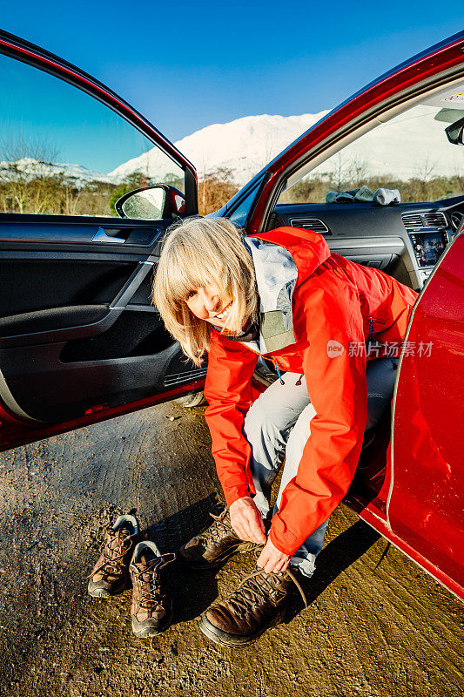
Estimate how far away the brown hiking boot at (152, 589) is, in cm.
148.1
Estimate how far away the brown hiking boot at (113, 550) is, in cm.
159.4
